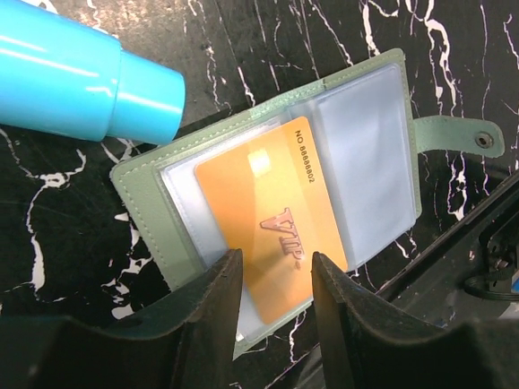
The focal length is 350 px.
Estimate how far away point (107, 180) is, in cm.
12.6
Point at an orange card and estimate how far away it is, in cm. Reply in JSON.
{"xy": [269, 216], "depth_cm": 15.5}
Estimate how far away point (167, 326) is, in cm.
7.1
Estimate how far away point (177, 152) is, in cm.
13.2
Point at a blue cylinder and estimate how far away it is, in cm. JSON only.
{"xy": [80, 81], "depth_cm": 9.0}
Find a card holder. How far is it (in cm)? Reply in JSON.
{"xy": [367, 151], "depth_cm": 17.9}
